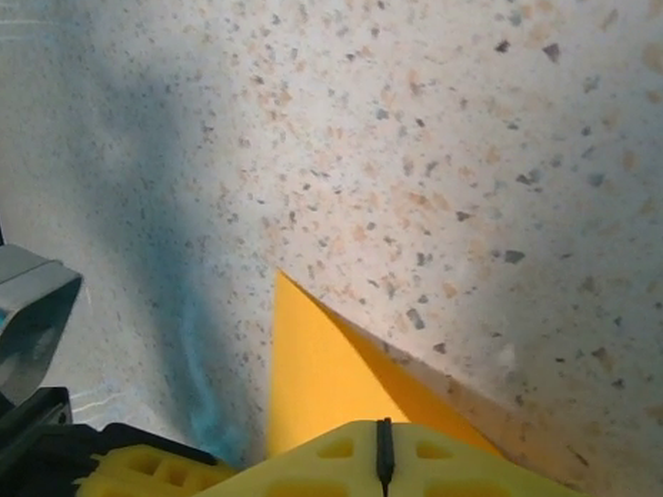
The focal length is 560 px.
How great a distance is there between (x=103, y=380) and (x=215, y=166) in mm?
239

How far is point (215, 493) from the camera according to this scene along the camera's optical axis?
0.07 m

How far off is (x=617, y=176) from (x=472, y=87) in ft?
0.09

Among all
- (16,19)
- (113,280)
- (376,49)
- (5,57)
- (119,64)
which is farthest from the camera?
(5,57)

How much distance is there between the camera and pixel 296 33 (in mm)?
122

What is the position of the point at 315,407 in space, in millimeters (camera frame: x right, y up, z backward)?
(-4, -41, -146)

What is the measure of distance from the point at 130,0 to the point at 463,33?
0.491 feet

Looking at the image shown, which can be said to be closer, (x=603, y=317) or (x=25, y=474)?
(x=603, y=317)

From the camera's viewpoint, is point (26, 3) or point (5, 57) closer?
point (26, 3)

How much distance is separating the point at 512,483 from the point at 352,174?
69 mm

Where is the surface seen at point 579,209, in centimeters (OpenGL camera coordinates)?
(3.5, 0.6, -7.6)

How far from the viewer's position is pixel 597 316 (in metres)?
0.08

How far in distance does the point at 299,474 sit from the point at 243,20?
11.0cm

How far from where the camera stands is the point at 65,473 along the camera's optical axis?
17.6 cm

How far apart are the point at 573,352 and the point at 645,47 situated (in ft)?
0.14

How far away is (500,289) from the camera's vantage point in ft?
0.30

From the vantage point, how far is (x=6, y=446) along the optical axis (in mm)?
191

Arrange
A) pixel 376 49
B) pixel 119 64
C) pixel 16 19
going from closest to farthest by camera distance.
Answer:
pixel 376 49 < pixel 119 64 < pixel 16 19

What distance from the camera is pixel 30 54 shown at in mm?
334

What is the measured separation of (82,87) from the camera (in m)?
0.26

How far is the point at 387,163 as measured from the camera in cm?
10.7

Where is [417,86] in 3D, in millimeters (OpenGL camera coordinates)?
(15, 28, -97)

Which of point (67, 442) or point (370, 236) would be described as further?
point (67, 442)
